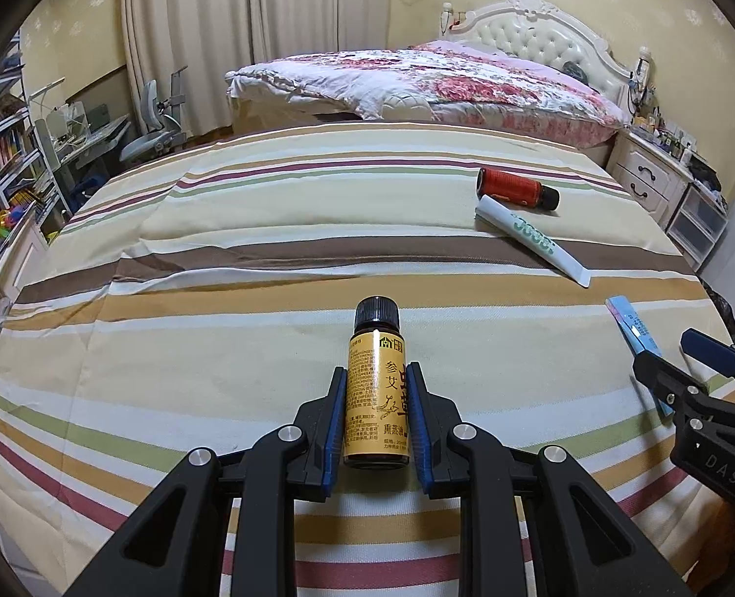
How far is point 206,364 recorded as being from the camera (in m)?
0.131

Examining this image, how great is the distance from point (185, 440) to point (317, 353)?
77 millimetres

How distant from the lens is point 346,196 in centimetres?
22.3

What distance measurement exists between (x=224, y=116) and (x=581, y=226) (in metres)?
2.861

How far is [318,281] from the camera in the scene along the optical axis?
16.5 centimetres

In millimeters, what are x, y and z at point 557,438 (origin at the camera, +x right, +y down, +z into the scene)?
(84, 63, 104)

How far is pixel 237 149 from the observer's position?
310 millimetres

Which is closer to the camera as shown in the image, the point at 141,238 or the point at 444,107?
the point at 141,238

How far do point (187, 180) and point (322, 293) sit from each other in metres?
0.237

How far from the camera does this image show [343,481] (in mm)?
99

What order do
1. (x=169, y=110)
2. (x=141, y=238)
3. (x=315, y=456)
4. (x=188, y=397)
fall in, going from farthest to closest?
1. (x=169, y=110)
2. (x=141, y=238)
3. (x=188, y=397)
4. (x=315, y=456)

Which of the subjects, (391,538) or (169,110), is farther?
(169,110)

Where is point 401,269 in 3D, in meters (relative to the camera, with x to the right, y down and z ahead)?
(0.020, -0.017, 0.170)

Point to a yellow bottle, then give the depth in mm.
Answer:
(377, 399), 100 mm

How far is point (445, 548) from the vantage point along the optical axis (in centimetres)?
8.0

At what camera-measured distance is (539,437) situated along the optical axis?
0.346ft

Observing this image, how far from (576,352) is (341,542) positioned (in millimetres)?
144

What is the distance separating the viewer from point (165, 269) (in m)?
0.175
